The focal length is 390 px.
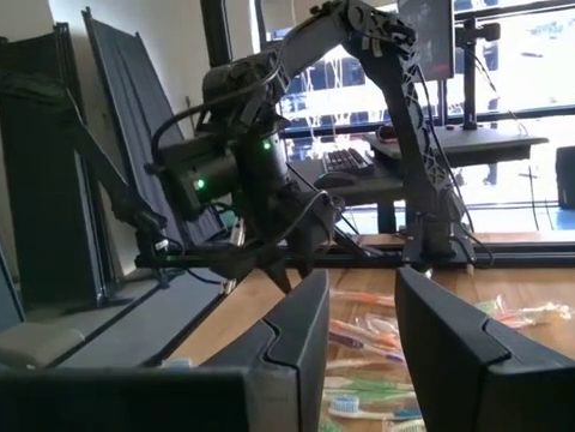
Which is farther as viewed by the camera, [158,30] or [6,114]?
[158,30]

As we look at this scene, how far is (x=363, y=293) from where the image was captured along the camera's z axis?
2.028 ft

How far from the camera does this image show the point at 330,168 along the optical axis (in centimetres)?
127.4

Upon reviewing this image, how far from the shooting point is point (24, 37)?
271.5 cm

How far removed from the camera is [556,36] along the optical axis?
2.944 metres

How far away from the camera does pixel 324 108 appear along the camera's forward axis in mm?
3825

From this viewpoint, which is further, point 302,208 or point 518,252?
point 518,252

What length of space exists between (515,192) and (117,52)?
3.433 meters

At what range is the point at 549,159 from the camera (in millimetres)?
3117

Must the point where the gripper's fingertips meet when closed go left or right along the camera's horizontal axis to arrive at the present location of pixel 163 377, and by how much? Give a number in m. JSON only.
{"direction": "left", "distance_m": 0.034}

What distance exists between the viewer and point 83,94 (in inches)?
108.07

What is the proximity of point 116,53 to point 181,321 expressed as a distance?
2850 millimetres

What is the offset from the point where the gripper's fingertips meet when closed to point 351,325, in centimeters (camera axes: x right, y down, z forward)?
(6.1, 12.3, 38.9)

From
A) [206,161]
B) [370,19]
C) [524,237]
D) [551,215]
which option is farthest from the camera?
[551,215]

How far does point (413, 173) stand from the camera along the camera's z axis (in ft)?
2.073

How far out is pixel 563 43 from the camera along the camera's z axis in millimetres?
2936

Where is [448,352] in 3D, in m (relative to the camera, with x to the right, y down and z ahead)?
(0.029, 0.025, 0.067)

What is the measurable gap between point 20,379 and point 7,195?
3373 mm

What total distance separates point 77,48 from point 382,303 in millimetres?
2943

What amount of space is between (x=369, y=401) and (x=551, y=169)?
11.708 feet

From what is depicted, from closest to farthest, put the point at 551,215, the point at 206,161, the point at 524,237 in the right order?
the point at 206,161
the point at 524,237
the point at 551,215

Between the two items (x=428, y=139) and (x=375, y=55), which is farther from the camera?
(x=428, y=139)

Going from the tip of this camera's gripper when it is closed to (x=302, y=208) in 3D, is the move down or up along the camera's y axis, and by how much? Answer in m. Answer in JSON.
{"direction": "up", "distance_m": 0.027}

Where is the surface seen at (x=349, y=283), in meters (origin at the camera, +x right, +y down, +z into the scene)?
(0.109, 0.118, 0.670)

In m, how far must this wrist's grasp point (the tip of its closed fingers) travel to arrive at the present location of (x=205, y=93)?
0.364

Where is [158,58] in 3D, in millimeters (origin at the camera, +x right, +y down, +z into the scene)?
(-1097, -1358, 3478)

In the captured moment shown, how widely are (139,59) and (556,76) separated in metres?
3.432
